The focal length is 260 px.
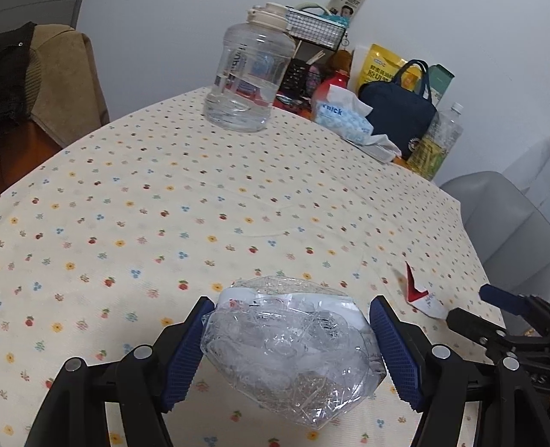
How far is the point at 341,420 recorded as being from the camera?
0.444 ft

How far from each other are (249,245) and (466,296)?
12.01 inches

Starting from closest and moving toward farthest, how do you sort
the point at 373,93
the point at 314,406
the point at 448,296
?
the point at 314,406 → the point at 448,296 → the point at 373,93

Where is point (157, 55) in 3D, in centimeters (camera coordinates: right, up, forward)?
(-54.9, 77.4, 94.1)

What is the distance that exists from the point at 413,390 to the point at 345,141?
0.56 m

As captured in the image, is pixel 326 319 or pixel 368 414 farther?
pixel 368 414

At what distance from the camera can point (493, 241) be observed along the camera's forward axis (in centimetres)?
54.5

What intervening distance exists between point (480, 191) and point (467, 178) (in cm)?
5.6

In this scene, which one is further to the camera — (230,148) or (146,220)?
(230,148)

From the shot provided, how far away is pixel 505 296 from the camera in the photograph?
17.9cm

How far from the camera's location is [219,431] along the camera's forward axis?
0.11 meters

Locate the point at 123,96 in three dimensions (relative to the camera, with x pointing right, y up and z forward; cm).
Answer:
(-79.2, 65.7, 108.0)

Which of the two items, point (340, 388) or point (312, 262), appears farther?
point (312, 262)

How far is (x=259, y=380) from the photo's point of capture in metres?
0.08

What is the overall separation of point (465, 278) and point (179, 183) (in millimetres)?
415

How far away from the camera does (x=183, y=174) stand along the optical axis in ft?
0.92

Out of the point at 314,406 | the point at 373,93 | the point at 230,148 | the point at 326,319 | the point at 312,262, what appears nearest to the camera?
the point at 314,406

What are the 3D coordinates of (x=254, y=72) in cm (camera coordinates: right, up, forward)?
(-3.6, 23.9, 36.7)

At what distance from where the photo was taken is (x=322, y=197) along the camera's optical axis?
0.34 metres

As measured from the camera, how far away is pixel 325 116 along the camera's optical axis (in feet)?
1.80

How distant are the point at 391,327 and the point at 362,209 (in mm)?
279

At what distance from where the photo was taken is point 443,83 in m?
0.73

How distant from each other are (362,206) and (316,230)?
111mm
